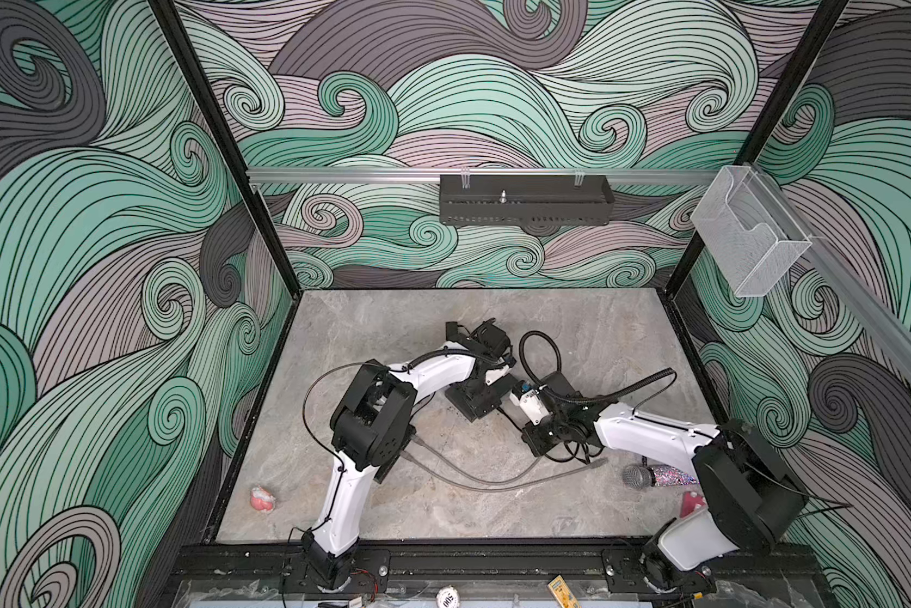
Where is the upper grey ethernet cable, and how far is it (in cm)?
(453, 464), 88.6 cm
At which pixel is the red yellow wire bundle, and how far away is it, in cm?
(376, 589), 71.8 cm
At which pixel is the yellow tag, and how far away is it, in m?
(572, 606), 0.702 m
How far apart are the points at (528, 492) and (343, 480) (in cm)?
43.3
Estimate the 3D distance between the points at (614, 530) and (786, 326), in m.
0.568
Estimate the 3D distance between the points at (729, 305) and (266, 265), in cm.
126.7
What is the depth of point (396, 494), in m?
0.847
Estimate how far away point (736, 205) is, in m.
0.975
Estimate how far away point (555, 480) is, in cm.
86.6
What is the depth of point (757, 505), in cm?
44.0
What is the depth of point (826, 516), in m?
0.748
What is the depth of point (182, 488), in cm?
78.4
